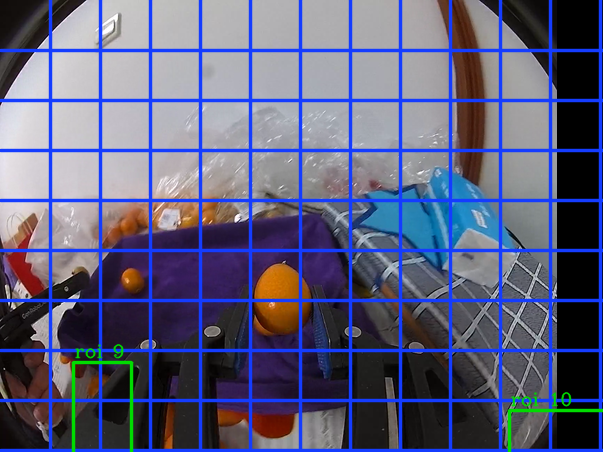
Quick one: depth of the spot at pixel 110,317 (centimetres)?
19.3 centimetres.

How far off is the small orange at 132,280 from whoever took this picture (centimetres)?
21.7 centimetres.

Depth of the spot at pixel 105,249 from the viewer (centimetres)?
33.1 centimetres.

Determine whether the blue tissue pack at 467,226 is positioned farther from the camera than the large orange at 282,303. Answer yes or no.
Yes.

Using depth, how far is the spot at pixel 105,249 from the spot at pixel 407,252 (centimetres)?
50.8 centimetres.

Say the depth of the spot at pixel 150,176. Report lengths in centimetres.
40.0 centimetres.

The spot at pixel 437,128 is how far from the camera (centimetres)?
33.8 centimetres.

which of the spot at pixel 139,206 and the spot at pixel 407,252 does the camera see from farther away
The spot at pixel 139,206.

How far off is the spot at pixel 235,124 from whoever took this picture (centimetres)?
35.3 centimetres.

